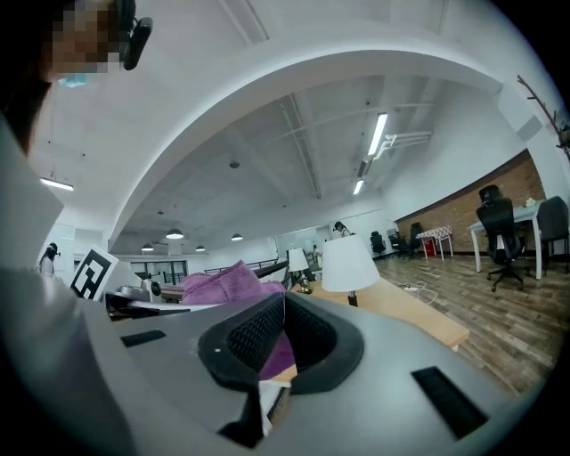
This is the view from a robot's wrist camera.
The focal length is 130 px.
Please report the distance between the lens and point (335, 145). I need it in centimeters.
About 315.8 centimeters.
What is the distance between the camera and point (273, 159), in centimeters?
Its depth is about 351.5 centimeters.
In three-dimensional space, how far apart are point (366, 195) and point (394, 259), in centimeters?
It's about 320.6 centimeters.
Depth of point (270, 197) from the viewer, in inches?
221.9 inches or so.
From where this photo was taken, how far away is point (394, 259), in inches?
Depth: 164.3 inches.
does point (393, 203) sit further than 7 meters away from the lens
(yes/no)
No.
